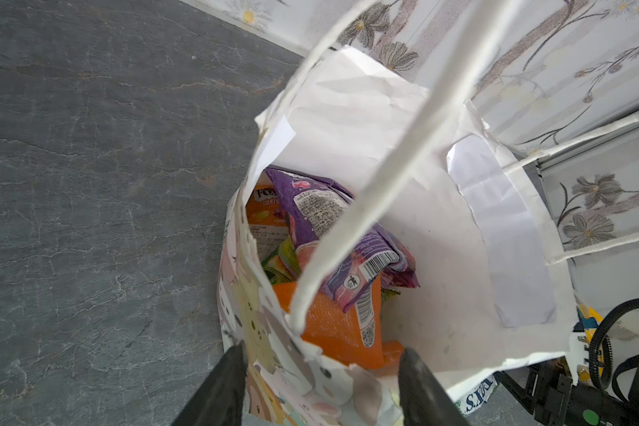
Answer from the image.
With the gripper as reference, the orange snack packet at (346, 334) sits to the right.
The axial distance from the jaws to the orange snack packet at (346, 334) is 77 mm.
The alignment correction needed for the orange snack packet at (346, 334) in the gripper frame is 18 mm to the right and 83 mm down.
